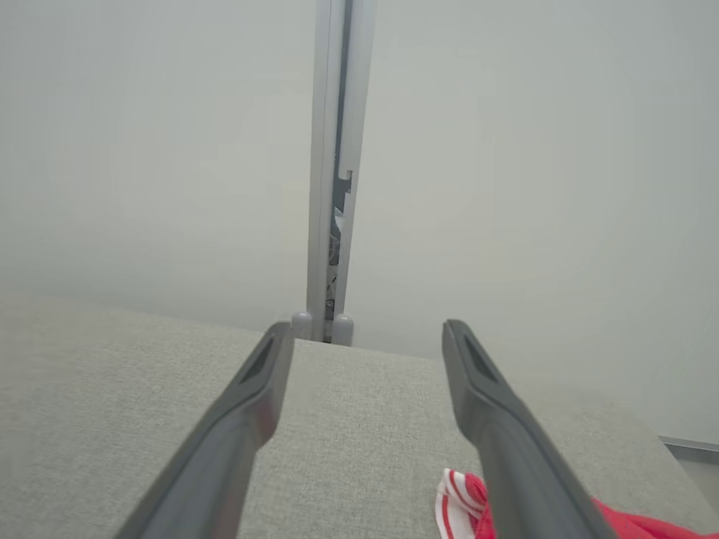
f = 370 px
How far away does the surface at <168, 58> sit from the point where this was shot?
Along the camera's viewing axis, the surface at <168, 58> is 54 cm out.
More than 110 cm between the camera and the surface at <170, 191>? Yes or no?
No.
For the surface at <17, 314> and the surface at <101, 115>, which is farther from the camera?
Between the surface at <101, 115> and the surface at <17, 314>, the one that lies farther from the camera is the surface at <101, 115>.
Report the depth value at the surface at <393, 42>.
In camera coordinates, the surface at <393, 42> has a depth of 51 cm.
